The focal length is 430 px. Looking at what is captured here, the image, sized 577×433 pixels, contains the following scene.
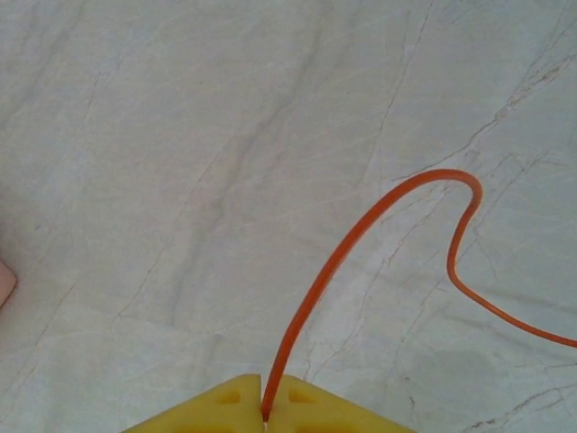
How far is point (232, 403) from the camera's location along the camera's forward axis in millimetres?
76

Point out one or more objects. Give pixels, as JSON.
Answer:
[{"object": "orange cable", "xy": [342, 250]}]

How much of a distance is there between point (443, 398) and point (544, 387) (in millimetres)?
28

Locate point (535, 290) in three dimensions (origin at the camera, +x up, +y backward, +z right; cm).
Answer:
(-2.4, -14.0, 7.8)

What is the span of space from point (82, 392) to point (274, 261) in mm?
100

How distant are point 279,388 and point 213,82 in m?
0.168

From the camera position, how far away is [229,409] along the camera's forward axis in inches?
2.89

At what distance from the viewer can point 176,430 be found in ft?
0.222

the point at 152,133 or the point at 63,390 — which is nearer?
the point at 63,390

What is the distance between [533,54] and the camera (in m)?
0.168

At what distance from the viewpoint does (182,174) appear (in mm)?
199

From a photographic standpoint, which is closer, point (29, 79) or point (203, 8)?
point (203, 8)

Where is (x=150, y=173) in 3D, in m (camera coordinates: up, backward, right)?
(0.021, -0.205, -0.067)

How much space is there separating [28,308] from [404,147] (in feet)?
0.618

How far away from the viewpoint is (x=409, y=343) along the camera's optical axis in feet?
0.476

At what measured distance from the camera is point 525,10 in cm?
17.5

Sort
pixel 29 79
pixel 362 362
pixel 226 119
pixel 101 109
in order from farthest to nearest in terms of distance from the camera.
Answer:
pixel 29 79, pixel 101 109, pixel 226 119, pixel 362 362

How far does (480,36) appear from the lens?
0.178 metres
